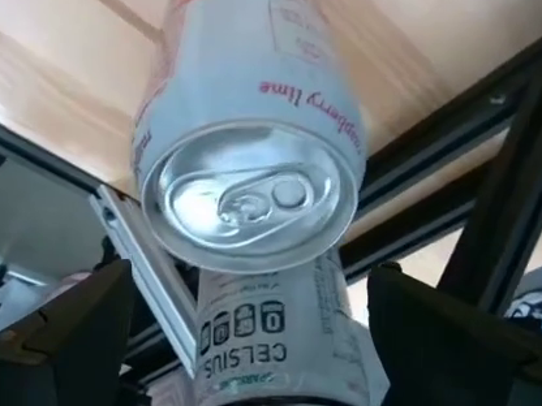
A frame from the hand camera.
the surface at (74, 85) camera depth = 20.9 cm.
the surface at (371, 27) camera depth = 20.0 cm.
the surface at (327, 353) camera depth = 12.9 cm.
the surface at (472, 318) camera depth = 7.9 cm.
the surface at (68, 172) camera depth = 24.9 cm.
the surface at (266, 405) camera depth = 11.8 cm.
distance from camera to the surface at (115, 211) = 26.3 cm.
